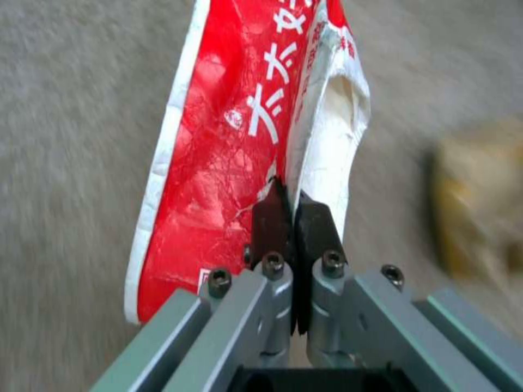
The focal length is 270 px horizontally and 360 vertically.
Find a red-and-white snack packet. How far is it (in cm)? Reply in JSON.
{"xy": [269, 101], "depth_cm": 15.4}
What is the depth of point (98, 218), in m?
0.146
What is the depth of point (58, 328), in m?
0.132
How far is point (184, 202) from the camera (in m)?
0.143
